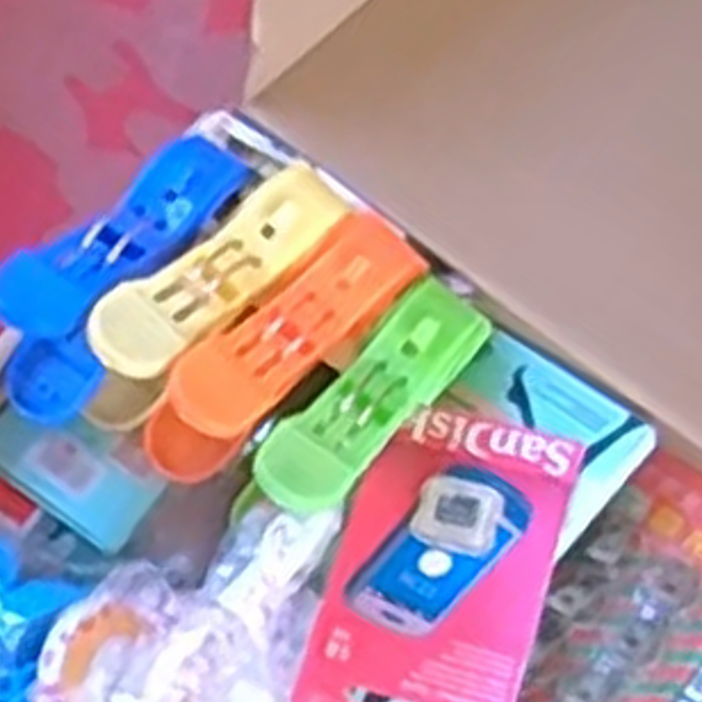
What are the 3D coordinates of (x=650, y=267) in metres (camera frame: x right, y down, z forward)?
(0.122, -0.034, 0.631)

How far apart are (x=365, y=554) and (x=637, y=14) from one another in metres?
0.286

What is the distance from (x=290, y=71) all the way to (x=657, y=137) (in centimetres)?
16.3

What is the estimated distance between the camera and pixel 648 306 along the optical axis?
62.1 cm

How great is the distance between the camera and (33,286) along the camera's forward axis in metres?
0.525

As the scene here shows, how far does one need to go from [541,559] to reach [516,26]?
245 millimetres

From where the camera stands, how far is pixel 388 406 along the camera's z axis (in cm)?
54.0

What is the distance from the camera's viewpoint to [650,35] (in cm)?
68.5

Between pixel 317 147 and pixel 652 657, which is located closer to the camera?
pixel 652 657

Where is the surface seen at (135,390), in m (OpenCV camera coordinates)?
(-0.080, 0.015, 0.571)

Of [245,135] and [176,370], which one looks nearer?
[176,370]

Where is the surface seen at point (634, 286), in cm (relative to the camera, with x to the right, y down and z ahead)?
(11.4, -2.6, 62.3)

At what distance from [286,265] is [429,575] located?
0.124 meters

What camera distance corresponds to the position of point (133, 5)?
2.315ft

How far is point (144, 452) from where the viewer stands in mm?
574

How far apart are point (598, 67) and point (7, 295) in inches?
11.29

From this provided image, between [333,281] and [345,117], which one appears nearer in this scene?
[333,281]

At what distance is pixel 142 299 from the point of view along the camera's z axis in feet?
1.735

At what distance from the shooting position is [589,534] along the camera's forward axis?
569 mm

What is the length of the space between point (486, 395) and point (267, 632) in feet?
0.451

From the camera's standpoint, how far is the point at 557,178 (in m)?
0.641
